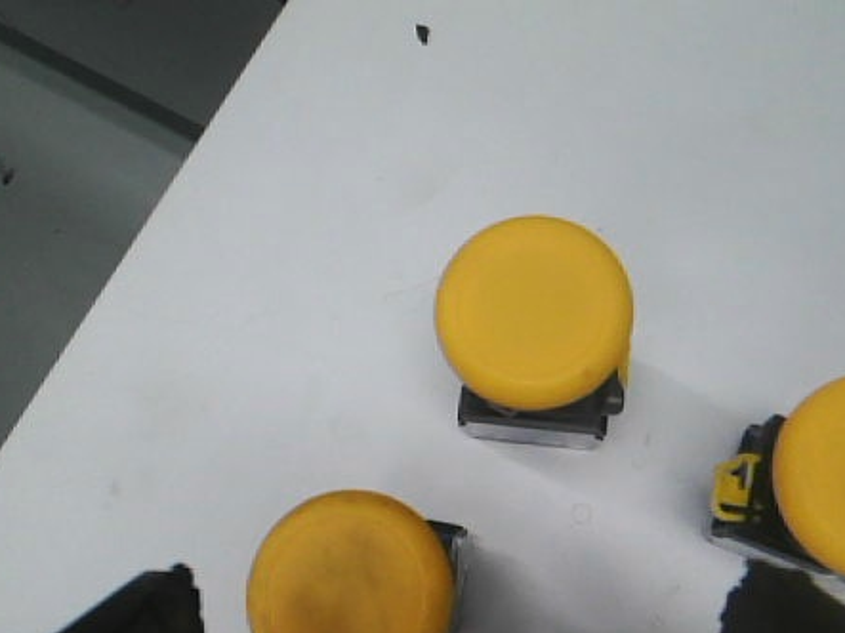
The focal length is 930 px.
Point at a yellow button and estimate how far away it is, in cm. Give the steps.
Location: (533, 296)
Opposite edges: (437, 312), (632, 312)
Apparent span = 632 - 437 = 195 px
Actual span ~ 3.7 cm
Depth = focal length * actual span / apparent span = 930 * 3.7 / 195 = 17.6 cm
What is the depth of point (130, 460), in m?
0.257
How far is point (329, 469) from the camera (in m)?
0.252
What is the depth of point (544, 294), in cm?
17.8
